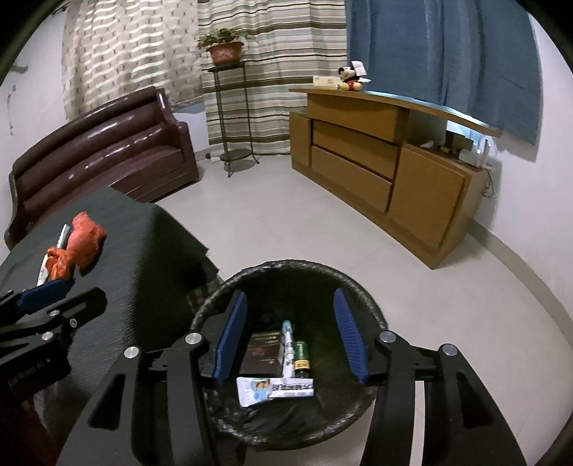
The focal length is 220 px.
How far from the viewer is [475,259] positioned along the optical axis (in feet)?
2.88

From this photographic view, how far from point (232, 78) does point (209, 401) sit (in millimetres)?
2113

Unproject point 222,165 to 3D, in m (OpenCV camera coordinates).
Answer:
(-0.614, -0.655, 2.000)

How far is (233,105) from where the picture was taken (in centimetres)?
172.5

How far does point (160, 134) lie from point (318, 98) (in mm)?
1465

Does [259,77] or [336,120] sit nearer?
[336,120]

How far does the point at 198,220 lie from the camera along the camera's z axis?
51.80 inches

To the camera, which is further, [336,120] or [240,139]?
[240,139]

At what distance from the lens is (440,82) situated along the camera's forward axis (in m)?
0.82

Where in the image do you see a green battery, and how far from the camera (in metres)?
(302, 355), 0.294 metres

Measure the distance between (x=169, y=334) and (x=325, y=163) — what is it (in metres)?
1.33

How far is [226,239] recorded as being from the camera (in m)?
1.15

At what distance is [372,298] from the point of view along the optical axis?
0.24m

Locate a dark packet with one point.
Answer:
(261, 354)

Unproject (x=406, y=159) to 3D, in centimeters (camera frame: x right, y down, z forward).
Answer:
(50.1, -31.2, 79.3)

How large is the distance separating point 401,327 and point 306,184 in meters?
1.16

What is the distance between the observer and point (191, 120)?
6.292 ft

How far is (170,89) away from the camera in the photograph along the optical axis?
163.2 cm

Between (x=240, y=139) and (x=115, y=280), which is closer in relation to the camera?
(x=115, y=280)
